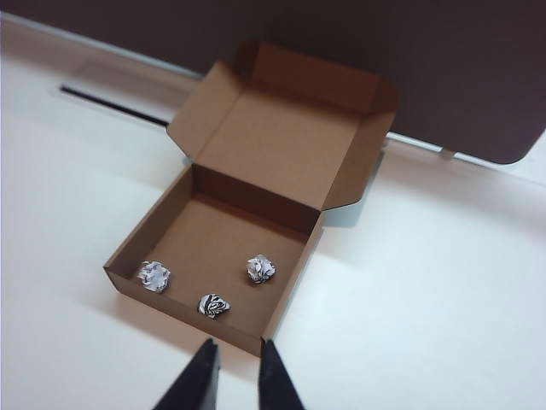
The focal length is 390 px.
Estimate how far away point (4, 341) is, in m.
0.443
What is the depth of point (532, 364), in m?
0.456
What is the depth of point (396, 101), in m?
0.550
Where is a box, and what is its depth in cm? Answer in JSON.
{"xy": [281, 131], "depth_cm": 56.6}
